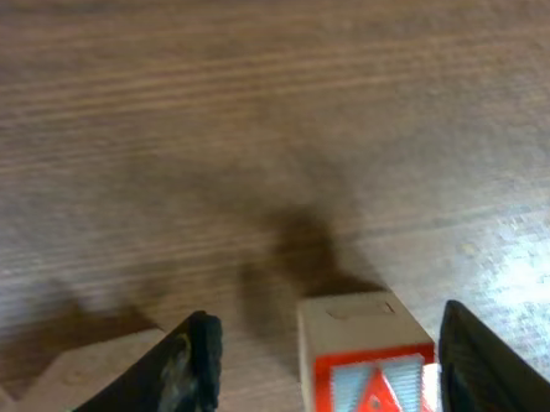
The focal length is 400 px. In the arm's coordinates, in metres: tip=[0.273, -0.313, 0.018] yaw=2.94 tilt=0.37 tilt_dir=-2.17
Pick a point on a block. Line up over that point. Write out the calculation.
Block: pixel (367, 345)
Going straight down, the gripper lands at: (310, 325)
Error right in the image ≈ 0.012 m
Error up in the image ≈ -0.003 m
Image right, in the arm's axes = (cos(yaw), sin(yaw)) = (cos(2.94), sin(2.94)) = (-0.980, 0.200)
Image up, in the arm's axes = (-sin(yaw), cos(yaw)) = (-0.200, -0.980)
Move = error right × image right + error up × image up = 0.012 × (-0.980, 0.200) + (-0.003) × (-0.200, -0.980) = (-0.011, 0.005) m
New position = tip + move = (0.273, -0.313) + (-0.011, 0.005) = (0.262, -0.308) m
Distance to move = √((-0.011)² + 0.005²) = 0.012 m
Lined up to begin with (within 0.02 m)? 0.012 < 0.02, so yes
